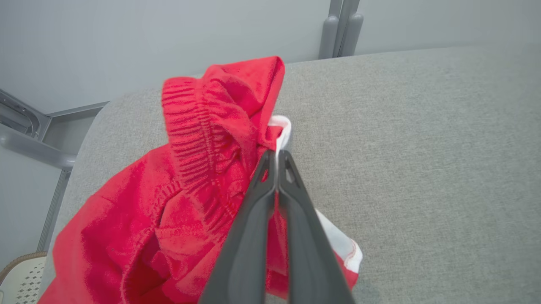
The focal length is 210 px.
Estimate depth: the spot at <482, 218>. In mm, please. Roughly is fine. Format: JSON
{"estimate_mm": 184}
Guess how far the spot at <327, 199> is from the lens. In mm, please. Roughly is fine. Format: JSON
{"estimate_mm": 204}
I'd like to know which is nearer the camera: the spot at <93, 160> or the spot at <64, 61>. Format: JSON
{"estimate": "spot at <93, 160>"}
